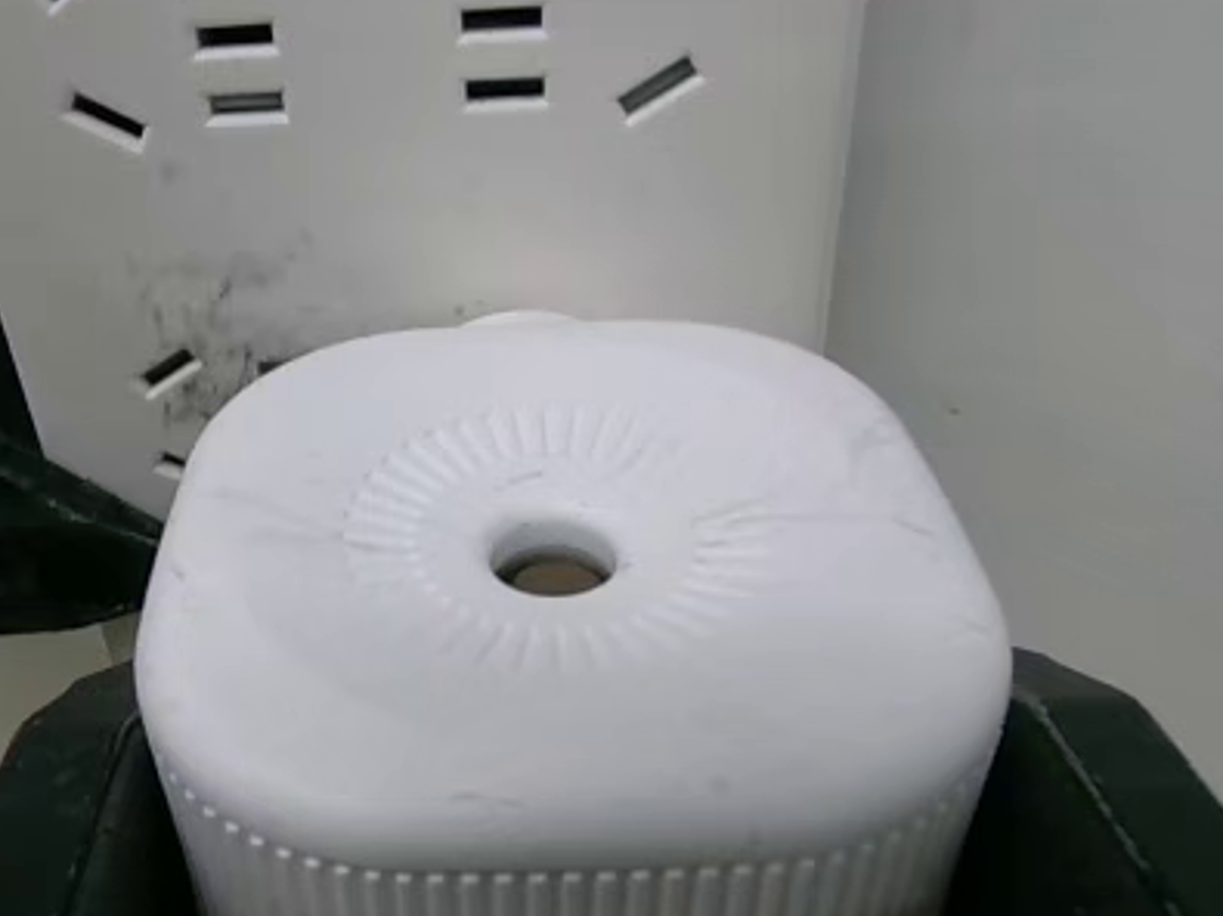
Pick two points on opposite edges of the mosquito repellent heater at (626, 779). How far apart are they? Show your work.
True size ~ 5.2 cm
Edges: (196, 896), (1009, 676)
Size in pixels = sqrt((1009 - 196)**2 + (896 - 676)**2) = 842 px
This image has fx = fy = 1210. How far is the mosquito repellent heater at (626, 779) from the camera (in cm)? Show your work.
Distance from the camera = focal length * true size / size in pixels = 1210 * 5.2 / 842 = 7.5 cm
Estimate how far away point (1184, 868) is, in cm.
6.5
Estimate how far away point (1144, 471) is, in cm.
14.8
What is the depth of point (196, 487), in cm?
8.8
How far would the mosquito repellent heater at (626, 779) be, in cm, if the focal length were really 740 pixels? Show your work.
Distance from the camera = focal length * true size / size in pixels = 740 * 5.2 / 842 = 4.6 cm
